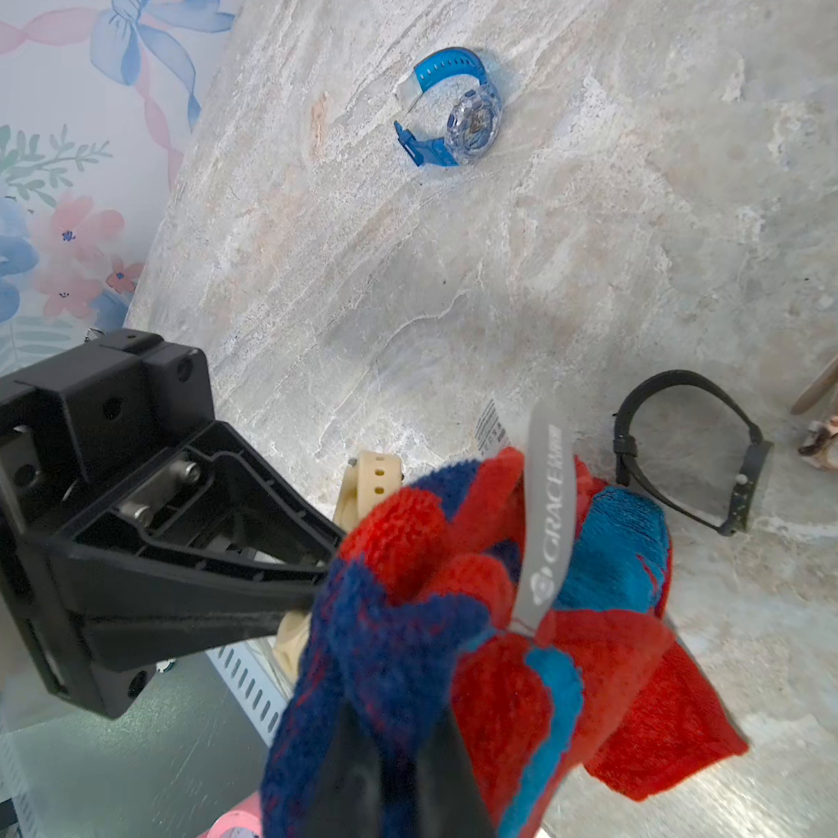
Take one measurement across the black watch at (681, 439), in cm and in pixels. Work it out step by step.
Real size ≈ 7.4 cm
Edges: (619, 409), (760, 479)
Size in the image = √((760 - 619)² + (479 - 409)²) = 157 px
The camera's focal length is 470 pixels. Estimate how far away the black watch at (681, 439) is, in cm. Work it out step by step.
Distance = focal length × real size / size in the image = 470 × 7.4 / 157 = 22.2 cm
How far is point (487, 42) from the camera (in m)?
0.337
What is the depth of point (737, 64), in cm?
25.1
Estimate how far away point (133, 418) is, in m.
0.149
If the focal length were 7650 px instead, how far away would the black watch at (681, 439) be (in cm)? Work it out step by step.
Distance = focal length × real size / size in the image = 7650 × 7.4 / 157 = 360.6 cm
